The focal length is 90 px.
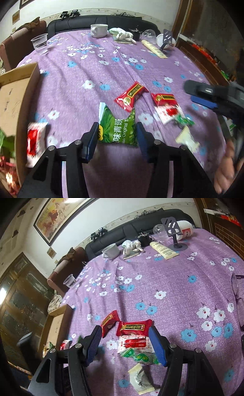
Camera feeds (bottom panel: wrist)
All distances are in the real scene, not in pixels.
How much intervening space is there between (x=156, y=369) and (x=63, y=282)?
154.4 centimetres

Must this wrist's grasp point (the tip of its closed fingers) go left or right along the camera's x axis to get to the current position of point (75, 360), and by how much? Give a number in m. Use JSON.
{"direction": "left", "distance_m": 0.038}

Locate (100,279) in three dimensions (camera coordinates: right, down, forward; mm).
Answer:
(-96, -94, 362)

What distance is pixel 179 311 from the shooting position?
15.5 centimetres

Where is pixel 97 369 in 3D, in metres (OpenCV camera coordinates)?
(-0.059, 0.145, 0.162)

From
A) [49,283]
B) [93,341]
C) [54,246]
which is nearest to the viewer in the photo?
[93,341]

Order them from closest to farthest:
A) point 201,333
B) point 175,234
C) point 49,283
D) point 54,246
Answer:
point 201,333, point 175,234, point 49,283, point 54,246

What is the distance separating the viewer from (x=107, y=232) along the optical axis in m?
1.203

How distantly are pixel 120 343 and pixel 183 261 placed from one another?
270 mm

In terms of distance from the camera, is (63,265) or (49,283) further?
(63,265)

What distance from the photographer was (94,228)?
4.029 ft

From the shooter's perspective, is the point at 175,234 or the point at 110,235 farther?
the point at 110,235

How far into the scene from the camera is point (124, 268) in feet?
1.071

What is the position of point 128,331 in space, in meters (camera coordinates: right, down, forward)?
(0.008, 0.053, 0.168)

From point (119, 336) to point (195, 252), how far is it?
13.19 inches

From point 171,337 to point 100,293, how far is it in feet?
0.825

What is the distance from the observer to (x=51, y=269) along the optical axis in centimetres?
218.1

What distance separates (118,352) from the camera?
159 millimetres

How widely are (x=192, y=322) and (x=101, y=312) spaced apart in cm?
22.3

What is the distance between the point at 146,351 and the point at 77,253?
1.843 m

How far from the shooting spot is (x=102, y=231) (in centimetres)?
120.8

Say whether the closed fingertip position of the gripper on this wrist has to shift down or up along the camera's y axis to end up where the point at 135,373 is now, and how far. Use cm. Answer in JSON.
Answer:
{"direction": "down", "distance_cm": 7.4}

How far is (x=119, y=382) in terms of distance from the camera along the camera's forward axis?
0.126 meters

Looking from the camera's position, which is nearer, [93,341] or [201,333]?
[93,341]

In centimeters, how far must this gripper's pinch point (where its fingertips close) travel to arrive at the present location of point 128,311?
8.8

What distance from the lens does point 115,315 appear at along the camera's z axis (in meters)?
0.210

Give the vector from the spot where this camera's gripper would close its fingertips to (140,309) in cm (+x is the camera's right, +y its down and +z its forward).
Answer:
(3.4, -2.2, 7.3)
